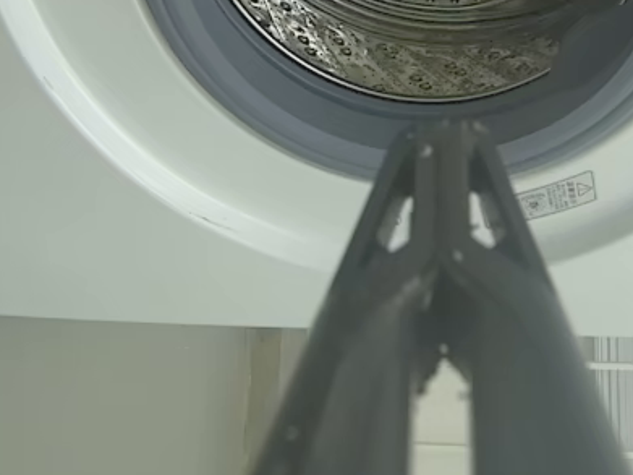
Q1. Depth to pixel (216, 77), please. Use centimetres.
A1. 53.1 cm.

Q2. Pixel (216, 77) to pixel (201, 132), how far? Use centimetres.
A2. I'd say 4.6 cm.

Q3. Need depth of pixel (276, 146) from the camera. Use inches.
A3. About 22.1 in from the camera.

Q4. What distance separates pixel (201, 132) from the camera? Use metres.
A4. Somewhere near 0.561 m.

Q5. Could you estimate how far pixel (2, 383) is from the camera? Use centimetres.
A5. It's about 99.0 cm away.

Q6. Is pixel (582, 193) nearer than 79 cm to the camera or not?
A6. yes

